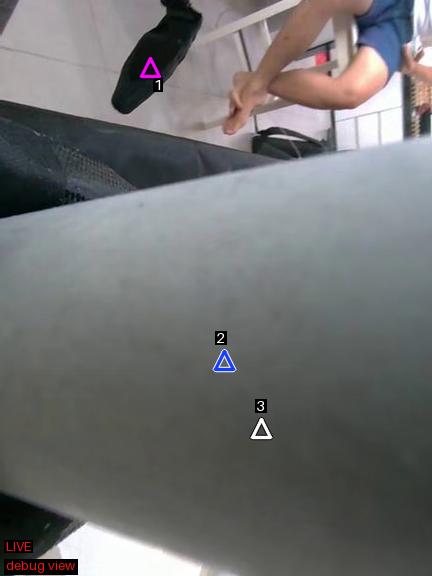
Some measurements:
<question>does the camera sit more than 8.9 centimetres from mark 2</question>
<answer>No</answer>
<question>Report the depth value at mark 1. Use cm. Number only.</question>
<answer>20.4</answer>
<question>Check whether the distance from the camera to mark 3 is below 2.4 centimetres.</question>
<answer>No</answer>
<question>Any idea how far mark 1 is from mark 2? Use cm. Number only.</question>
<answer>21.1</answer>
